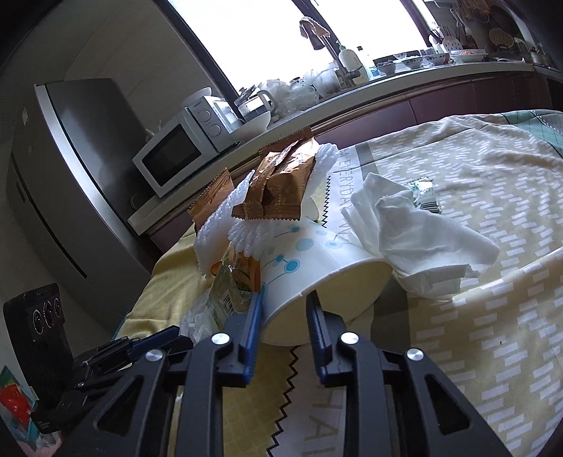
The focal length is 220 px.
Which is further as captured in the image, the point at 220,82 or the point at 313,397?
the point at 220,82

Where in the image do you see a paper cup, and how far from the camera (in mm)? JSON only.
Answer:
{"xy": [316, 261], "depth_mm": 110}

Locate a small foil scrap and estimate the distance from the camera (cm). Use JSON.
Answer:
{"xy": [423, 190], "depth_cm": 18.2}

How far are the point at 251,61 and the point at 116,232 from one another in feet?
3.69

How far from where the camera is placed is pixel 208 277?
216mm

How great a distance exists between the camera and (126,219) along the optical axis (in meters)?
0.74

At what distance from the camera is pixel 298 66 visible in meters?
0.99

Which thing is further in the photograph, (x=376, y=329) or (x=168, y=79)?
(x=168, y=79)

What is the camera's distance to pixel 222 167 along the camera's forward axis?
0.64 m

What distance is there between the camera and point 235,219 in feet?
0.60

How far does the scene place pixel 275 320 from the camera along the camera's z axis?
0.10 metres

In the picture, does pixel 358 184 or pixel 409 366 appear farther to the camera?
pixel 358 184

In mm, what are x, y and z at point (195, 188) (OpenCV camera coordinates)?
(-279, -135, 671)

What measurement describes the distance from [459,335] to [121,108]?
4.976ft

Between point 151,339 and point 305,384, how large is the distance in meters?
0.14

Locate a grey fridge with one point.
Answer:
(66, 176)

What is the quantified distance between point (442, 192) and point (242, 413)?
0.798ft

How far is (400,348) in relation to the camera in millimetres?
90

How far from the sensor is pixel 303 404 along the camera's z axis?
0.09 metres

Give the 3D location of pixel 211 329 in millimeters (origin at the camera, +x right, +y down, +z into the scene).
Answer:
(-55, 77, 150)
